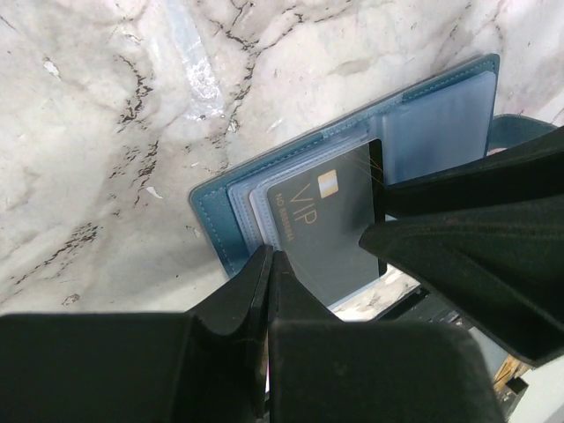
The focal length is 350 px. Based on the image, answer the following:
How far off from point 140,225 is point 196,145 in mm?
35

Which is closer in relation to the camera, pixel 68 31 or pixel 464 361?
pixel 464 361

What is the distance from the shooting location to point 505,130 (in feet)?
0.601

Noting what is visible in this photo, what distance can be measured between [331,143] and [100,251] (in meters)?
0.097

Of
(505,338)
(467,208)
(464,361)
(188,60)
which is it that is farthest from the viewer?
(467,208)

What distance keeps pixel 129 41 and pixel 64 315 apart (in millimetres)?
87

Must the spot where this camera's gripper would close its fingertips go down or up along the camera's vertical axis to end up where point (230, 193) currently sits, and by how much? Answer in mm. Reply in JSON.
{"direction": "up", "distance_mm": 27}

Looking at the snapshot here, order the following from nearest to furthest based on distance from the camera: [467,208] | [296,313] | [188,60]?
1. [296,313]
2. [188,60]
3. [467,208]

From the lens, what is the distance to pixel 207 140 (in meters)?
0.121

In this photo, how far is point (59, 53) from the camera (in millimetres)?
88

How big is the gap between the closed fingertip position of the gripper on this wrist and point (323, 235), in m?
0.028

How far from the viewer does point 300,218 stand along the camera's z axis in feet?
0.488

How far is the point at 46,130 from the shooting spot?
96 millimetres

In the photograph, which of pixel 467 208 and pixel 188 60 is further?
pixel 467 208

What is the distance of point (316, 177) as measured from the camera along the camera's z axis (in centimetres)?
14.3

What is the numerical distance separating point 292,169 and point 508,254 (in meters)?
0.084

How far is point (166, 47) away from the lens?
0.100m

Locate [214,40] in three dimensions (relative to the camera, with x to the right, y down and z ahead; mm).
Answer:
(-21, -54, 105)

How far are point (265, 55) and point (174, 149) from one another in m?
0.044

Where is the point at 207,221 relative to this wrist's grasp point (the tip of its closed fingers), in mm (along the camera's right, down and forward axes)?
(-24, -16, -14)

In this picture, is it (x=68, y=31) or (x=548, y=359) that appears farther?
(x=548, y=359)

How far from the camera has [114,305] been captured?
0.446ft

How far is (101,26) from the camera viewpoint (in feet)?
0.295

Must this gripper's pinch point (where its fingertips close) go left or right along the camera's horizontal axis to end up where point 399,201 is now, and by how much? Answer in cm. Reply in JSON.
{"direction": "right", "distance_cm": 6.1}

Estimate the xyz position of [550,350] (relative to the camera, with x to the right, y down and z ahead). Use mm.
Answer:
(95, 48, 122)

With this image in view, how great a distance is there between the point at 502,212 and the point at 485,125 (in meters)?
0.074

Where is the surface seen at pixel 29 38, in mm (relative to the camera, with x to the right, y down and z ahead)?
(-63, -44, 84)
